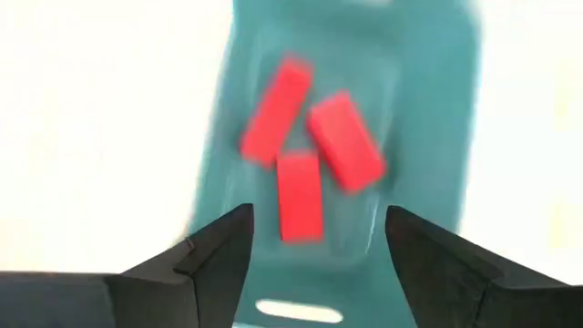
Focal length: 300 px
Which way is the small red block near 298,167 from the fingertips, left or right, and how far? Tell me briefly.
Estimate: 0.8 centimeters to the left.
